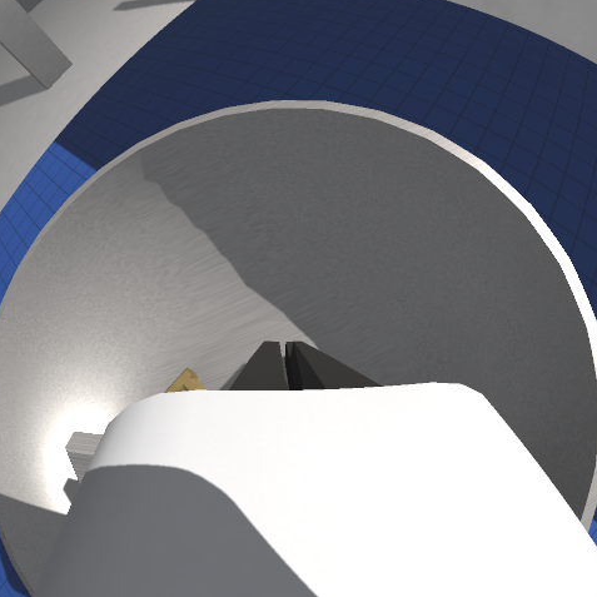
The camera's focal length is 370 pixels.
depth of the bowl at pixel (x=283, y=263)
121 millimetres
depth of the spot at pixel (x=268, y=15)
187 millimetres
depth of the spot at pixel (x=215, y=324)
126 millimetres
